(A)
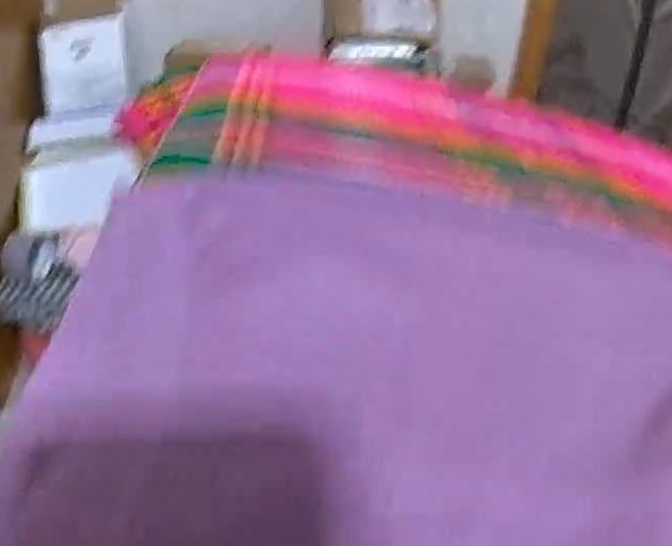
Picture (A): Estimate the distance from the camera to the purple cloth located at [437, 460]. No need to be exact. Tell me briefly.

The purple cloth located at [437, 460] sits about 16 centimeters away.

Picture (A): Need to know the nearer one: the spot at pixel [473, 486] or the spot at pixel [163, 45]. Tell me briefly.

It looks like the spot at pixel [473, 486] is nearer.

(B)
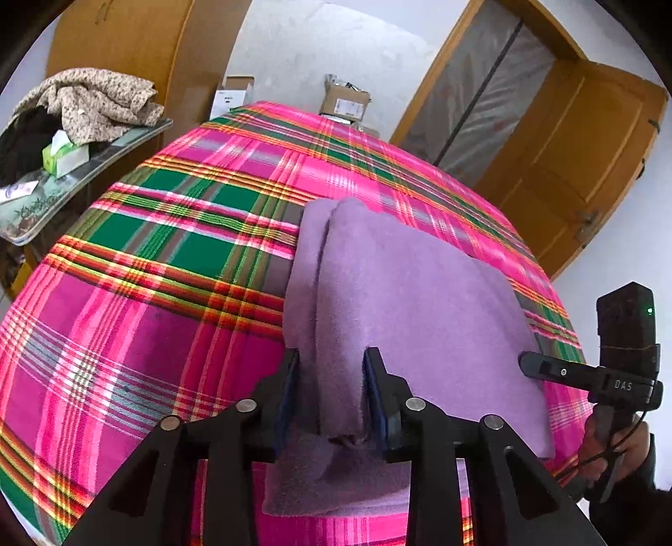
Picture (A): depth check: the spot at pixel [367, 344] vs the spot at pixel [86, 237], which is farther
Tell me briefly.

That would be the spot at pixel [86, 237].

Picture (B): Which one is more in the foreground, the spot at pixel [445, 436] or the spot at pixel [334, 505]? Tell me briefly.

The spot at pixel [445, 436] is nearer the lens.

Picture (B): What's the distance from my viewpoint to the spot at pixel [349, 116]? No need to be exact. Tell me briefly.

The depth is 101 centimeters.

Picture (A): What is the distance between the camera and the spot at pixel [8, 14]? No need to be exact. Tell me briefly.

About 95 centimeters.

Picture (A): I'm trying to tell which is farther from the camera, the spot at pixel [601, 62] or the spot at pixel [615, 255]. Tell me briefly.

The spot at pixel [601, 62] is the farther one.

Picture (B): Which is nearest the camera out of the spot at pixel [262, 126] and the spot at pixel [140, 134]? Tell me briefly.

The nearer one is the spot at pixel [262, 126].

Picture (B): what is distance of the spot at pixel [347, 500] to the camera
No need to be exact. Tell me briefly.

Its depth is about 9 centimeters.

